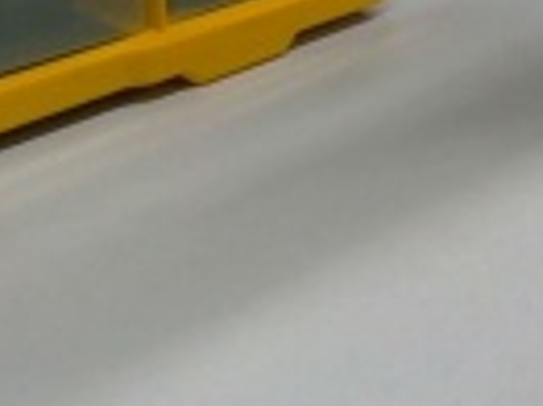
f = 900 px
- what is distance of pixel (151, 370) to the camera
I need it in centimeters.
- 22.9 cm, roughly.
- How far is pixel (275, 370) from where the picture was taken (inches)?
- I'd say 9.0 in.
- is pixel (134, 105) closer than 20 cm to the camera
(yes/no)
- No
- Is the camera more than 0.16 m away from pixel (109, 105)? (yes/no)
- Yes
